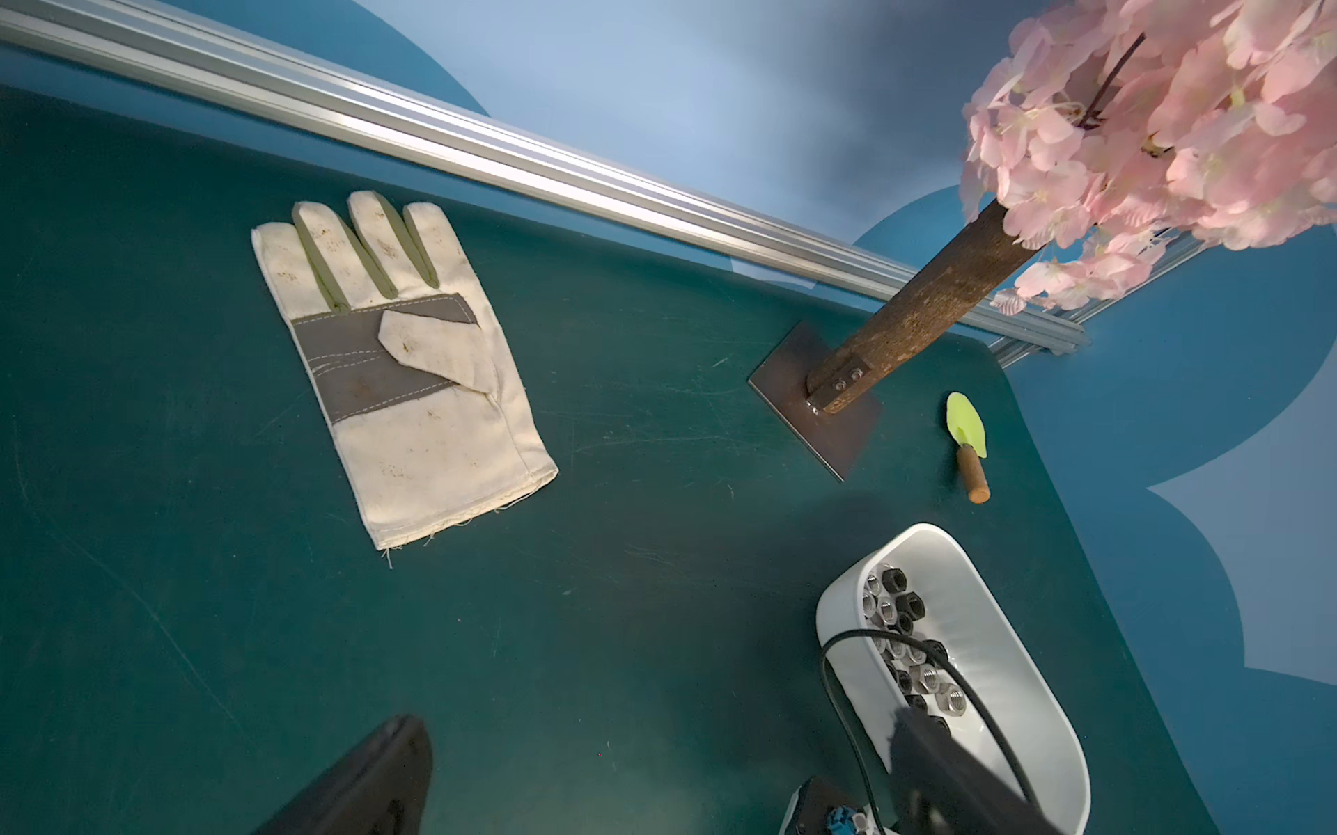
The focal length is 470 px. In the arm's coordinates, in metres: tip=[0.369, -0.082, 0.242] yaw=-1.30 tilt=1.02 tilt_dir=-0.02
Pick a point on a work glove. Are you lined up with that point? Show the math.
Work glove: at (404, 377)
Spot straight below the gripper: (502, 711)
Error right in the picture ≈ -0.097 m
Error up in the picture ≈ 0.193 m
Picture right, in the arm's axes = (cos(yaw), sin(yaw)) = (cos(-1.30), sin(-1.30)) = (0.267, -0.964)
Picture up, in the arm's axes = (-sin(yaw), cos(yaw)) = (0.964, 0.267)
Move = error right × picture right + error up × picture up = -0.097 × (0.267, -0.964) + 0.193 × (0.964, 0.267) = (0.160, 0.145) m
New position = tip + move = (0.369, -0.082) + (0.160, 0.145) = (0.529, 0.063) m
Length of the move = √(0.160² + 0.145²) = 0.216 m
Lined up (within 0.02 m)? 0.216 ≥ 0.02, so no
